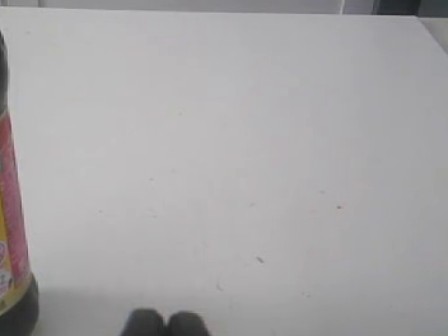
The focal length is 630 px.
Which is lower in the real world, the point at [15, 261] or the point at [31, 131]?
the point at [31, 131]
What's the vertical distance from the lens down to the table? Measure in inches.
10.1 inches
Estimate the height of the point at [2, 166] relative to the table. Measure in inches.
4.5 inches
